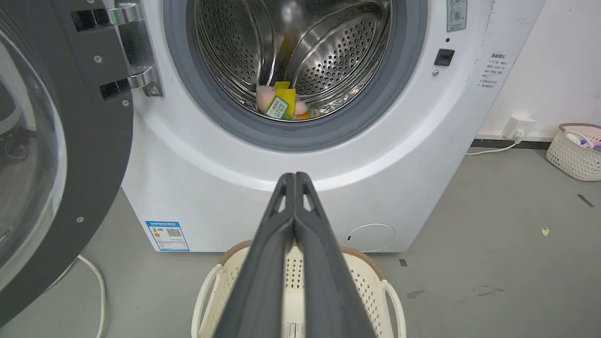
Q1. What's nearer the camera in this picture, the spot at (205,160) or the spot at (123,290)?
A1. It looks like the spot at (205,160) is nearer.

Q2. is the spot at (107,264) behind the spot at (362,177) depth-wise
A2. yes

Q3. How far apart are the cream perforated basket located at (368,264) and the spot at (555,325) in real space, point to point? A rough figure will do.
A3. ~482 mm

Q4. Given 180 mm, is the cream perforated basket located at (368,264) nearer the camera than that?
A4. no

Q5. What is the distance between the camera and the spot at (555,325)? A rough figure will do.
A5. Somewhere near 505 mm.

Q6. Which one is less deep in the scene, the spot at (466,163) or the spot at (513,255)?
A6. The spot at (513,255) is closest.

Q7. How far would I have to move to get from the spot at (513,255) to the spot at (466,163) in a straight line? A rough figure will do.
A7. About 419 mm.

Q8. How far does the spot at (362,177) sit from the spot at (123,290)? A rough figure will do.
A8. 563 mm or so.

